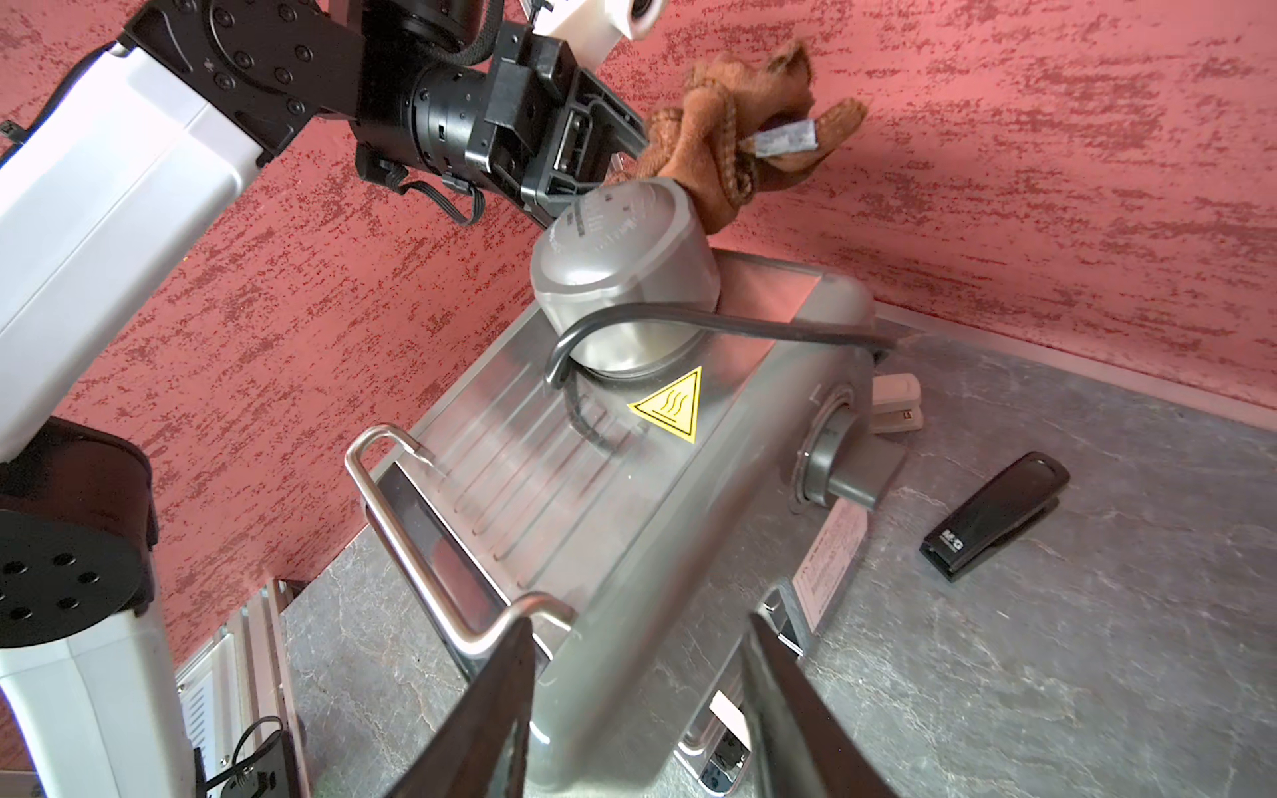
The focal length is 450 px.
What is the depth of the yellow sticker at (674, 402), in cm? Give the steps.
Real size ≈ 2.2 cm
Endpoints: (642, 400), (697, 405)
Size in pixels = √((697 − 642)² + (405 − 400)²) = 55 px
Distance from the camera = focal length × real size ÷ size in pixels = 450 × 2.2 ÷ 55 = 18.0 cm
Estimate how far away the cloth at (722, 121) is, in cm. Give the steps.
Real size ≈ 6.5 cm
Endpoints: (687, 85), (787, 187)
Size in pixels = √((787 − 687)² + (187 − 85)²) = 143 px
Distance from the camera = focal length × real size ÷ size in pixels = 450 × 6.5 ÷ 143 = 20.5 cm
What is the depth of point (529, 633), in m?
0.09
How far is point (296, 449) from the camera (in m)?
0.58
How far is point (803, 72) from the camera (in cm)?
20.2
